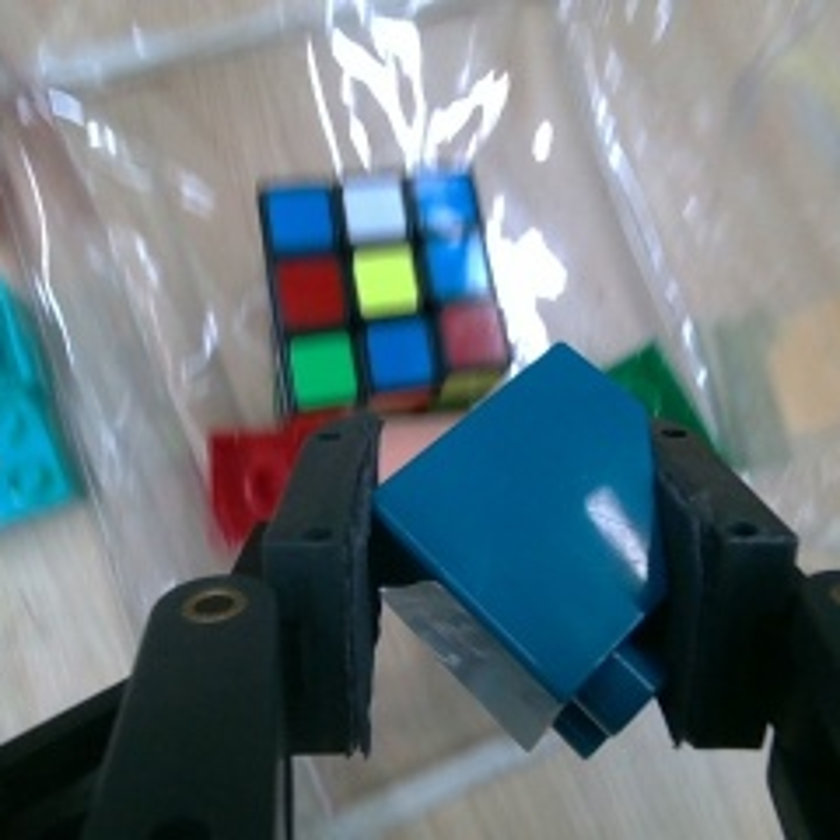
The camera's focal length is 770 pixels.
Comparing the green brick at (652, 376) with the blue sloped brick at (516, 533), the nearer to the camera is the blue sloped brick.
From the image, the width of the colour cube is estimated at 5.3 centimetres.
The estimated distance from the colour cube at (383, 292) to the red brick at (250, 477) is 6.4 centimetres.
